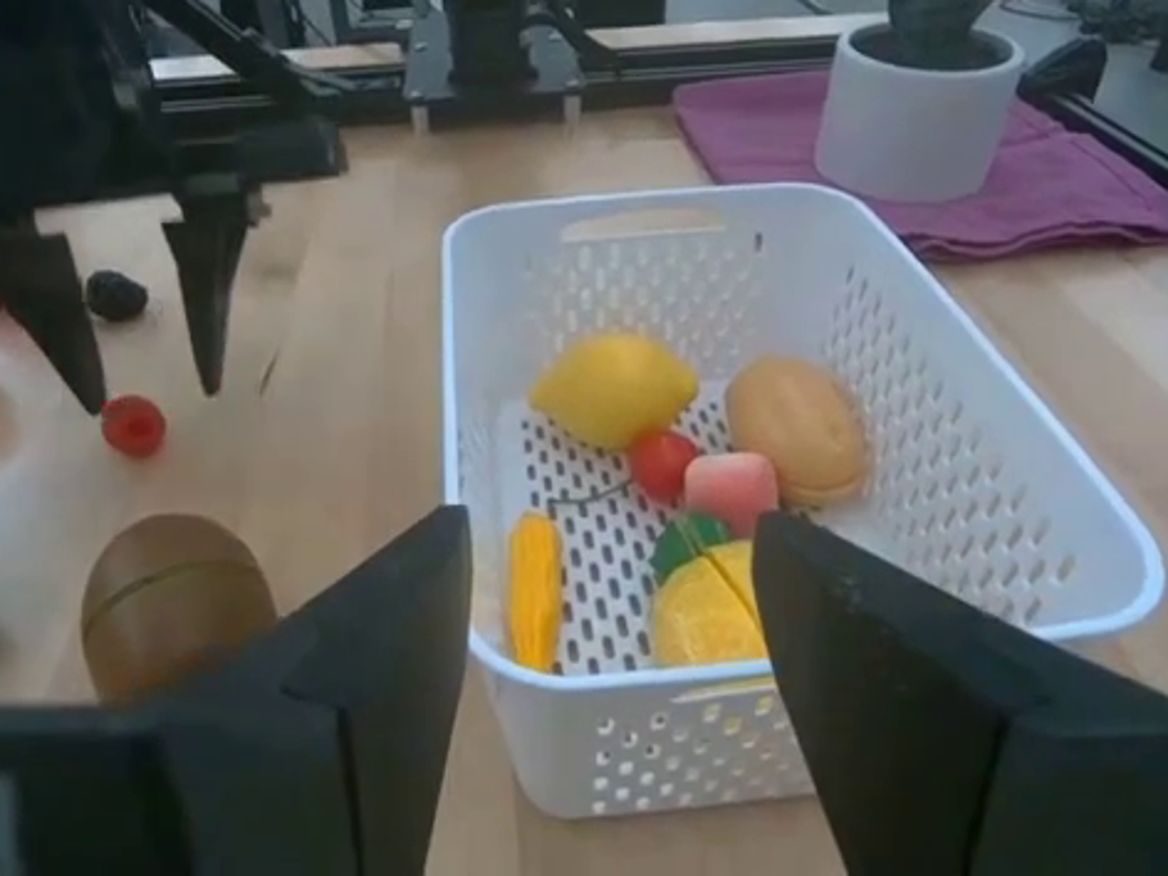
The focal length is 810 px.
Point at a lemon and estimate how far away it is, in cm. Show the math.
Position in the image: (617, 389)
Edges: (575, 437), (657, 341)
Span in the image = √((657 - 575)² + (437 - 341)²) = 126 px
Physical span ≈ 4.7 cm
Depth = focal length · physical span / span in the image = 810 · 4.7 / 126 = 30.2 cm
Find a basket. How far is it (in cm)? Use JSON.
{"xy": [775, 273], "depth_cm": 31.1}
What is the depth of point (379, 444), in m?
0.329
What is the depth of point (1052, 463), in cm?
19.9
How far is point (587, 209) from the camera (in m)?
0.295
